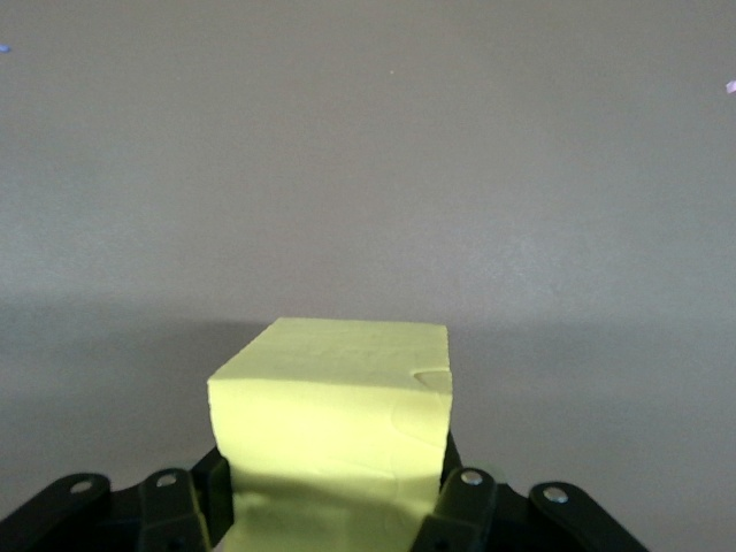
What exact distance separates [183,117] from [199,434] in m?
0.184

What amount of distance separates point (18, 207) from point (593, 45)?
1.221ft

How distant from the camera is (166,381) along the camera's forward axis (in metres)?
0.254

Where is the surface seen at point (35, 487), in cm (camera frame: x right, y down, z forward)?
(-18.4, 11.3, 24.2)

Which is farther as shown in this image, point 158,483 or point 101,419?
point 101,419

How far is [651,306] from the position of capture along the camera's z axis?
306 millimetres

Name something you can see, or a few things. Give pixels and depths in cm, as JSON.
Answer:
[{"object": "yellow block", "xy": [334, 404], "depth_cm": 11.0}]

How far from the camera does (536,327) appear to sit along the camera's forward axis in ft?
0.957

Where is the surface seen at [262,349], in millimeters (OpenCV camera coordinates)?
(-33, 20, 134)

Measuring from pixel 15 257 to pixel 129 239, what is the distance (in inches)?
2.34

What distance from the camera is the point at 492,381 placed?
286mm

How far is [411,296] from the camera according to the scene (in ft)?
0.913

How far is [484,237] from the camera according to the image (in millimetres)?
287

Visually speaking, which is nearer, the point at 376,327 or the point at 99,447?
the point at 376,327

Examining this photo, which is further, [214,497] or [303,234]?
[303,234]

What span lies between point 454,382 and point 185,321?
0.167m

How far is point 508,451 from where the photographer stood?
287mm

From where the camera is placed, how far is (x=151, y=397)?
0.252 meters
